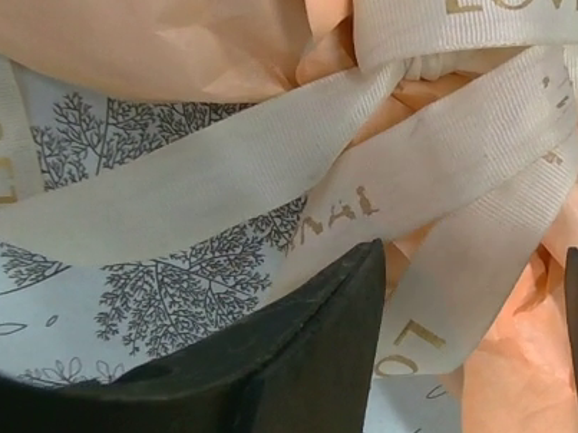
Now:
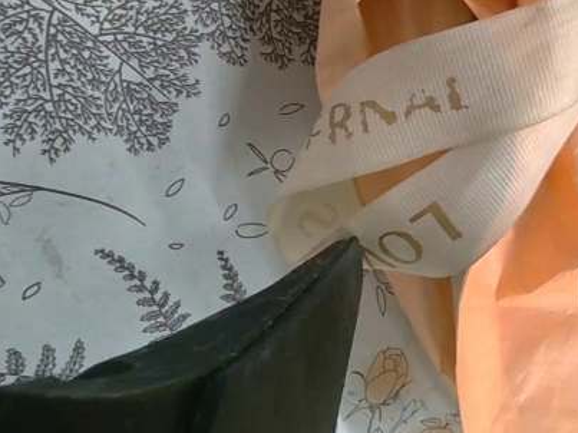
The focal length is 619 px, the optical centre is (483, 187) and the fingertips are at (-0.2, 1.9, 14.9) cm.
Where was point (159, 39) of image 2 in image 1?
[231, 254]
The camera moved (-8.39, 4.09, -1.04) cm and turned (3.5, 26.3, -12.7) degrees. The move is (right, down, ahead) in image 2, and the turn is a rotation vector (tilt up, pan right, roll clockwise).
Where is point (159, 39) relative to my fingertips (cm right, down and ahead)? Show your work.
In image 1: (231, 254)
Lens distortion: small
Without the rotation = (231, 254) rotated by (-3.5, -26.3, 12.7) degrees = (-237, 206)
Disparity in x = -237 − 159 = -396 px
Pixels from centre = -237 − 483 = -720 px
Depth = (focal length × move right − pixels from centre × move ahead) / disparity = (619 × (-8.39) − (-720) × (-1.04)) / (-396) = (-5193.41 − 748.8) / (-396) = -5942.21 / (-396) = 15.0 cm
Right of the camera = (x − centre x) × depth / focal length = (159 − 483) × 15.0 / 619 = -7.9 cm
Down from the camera = (y − centre y) × depth / focal length = (39 − 187) × 15.0 / 619 = -3.6 cm
From the fingertips = (right, down, depth) − fingertips = (-7.9, -3.6, 15.0) − (-0.2, 1.9, 14.9) = (-7.7, -5.5, 0.1) cm
Is that point where the fingertips would close? no
